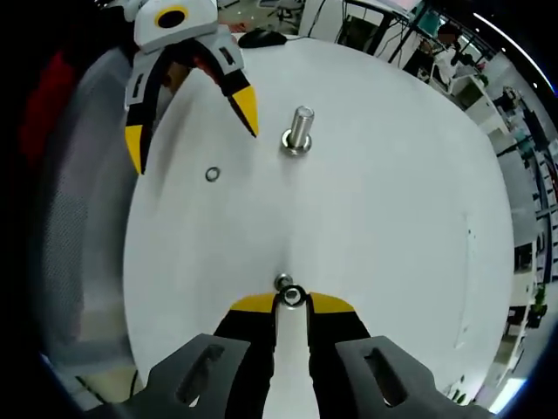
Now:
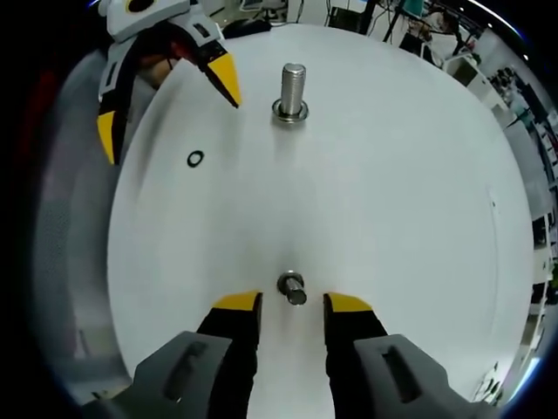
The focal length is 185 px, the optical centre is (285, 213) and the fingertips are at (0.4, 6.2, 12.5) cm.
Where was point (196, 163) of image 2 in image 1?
[213, 178]
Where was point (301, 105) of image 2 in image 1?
[306, 138]
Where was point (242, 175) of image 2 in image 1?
[252, 193]
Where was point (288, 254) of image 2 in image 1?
[284, 261]
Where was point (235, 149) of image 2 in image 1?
[248, 170]
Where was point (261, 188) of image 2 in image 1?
[267, 208]
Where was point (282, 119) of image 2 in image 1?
[290, 150]
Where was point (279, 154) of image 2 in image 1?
[285, 179]
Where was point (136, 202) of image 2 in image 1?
[155, 207]
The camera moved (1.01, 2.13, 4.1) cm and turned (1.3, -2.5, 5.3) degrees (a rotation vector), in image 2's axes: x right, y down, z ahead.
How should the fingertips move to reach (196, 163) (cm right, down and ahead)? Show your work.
In image 1: (213, 178)
Lens distortion: too large to triangulate
Depth ~ 16.1 cm
Right of the camera ~ -8.7 cm
Down from the camera ~ -4.9 cm
Offset = (right, down, depth) - fingertips = (-8.7, -4.9, 16.1) - (0.4, 6.2, 12.5) = (-9.1, -11.1, 3.6) cm
Would the fingertips close on that exact spot? no
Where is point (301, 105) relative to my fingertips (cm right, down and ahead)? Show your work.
In image 1: (306, 138)
Lens distortion: too large to triangulate
Depth ~ 15.5 cm
Right of the camera ~ 1.5 cm
Down from the camera ~ -10.4 cm
Offset = (right, down, depth) - fingertips = (1.5, -10.4, 15.5) - (0.4, 6.2, 12.5) = (1.1, -16.6, 3.0) cm
Would the fingertips close on that exact spot? no
